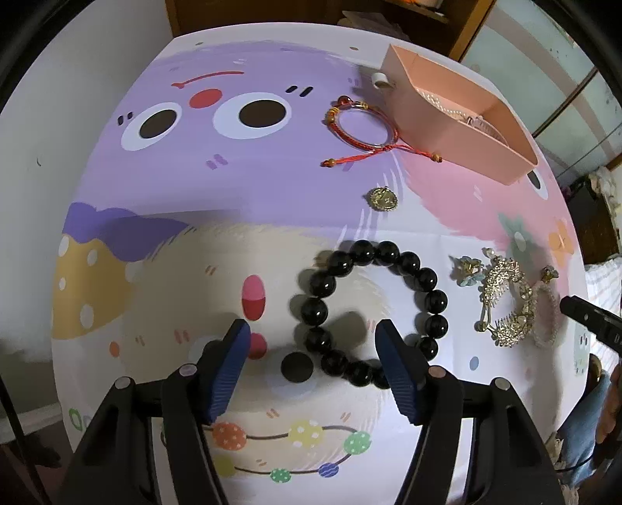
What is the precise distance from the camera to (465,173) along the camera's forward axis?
0.180 metres

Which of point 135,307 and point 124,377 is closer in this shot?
point 124,377

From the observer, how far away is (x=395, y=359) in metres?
0.088

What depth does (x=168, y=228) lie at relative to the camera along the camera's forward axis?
0.447ft

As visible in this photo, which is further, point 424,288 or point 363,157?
point 363,157

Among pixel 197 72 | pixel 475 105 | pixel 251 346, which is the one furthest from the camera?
pixel 475 105

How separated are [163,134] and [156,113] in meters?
0.043

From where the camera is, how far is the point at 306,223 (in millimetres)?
147

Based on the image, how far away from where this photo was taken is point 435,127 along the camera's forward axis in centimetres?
14.7

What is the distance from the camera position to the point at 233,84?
180mm

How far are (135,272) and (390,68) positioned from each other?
0.284 m

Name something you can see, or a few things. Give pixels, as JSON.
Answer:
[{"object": "black bead bracelet", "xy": [371, 312]}]

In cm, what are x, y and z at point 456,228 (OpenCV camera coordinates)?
(11.4, -2.8, 16.0)

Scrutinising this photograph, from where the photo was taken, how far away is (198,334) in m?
0.122

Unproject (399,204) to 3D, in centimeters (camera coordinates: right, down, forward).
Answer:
(6.4, -4.2, 15.8)

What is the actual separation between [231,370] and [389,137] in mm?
202

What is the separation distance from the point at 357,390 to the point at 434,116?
0.650 feet

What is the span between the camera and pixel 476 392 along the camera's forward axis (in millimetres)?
64
